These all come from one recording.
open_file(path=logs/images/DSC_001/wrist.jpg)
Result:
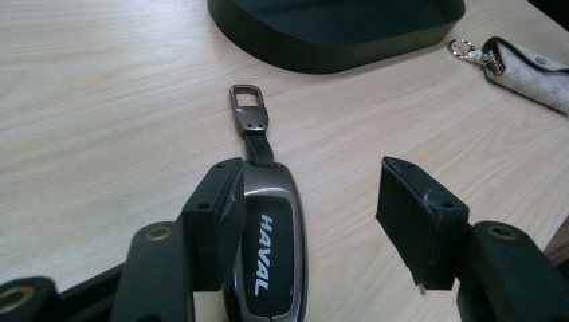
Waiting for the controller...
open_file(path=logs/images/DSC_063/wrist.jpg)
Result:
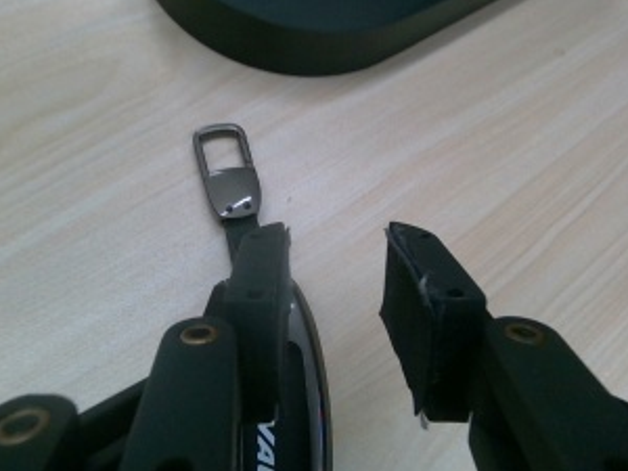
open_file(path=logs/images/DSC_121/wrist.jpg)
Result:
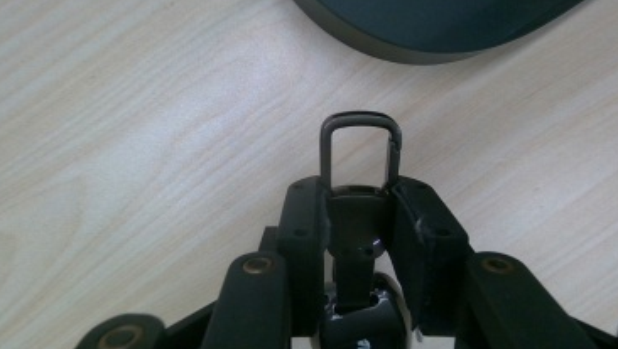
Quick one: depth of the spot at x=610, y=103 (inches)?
6.7 inches
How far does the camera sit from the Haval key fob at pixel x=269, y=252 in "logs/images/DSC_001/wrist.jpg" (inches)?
5.1 inches
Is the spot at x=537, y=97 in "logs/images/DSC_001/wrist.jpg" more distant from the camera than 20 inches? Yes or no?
no
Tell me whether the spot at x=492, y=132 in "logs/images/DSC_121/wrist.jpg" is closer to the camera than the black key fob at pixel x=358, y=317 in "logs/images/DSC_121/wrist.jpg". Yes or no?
no
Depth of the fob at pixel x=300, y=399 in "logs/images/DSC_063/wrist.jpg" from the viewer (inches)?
5.7 inches
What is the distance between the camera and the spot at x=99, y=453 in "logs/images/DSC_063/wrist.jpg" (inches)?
2.4 inches
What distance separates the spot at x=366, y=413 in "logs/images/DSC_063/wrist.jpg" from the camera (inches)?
6.5 inches
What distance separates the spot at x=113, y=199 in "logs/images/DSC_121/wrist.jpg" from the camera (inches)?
6.7 inches
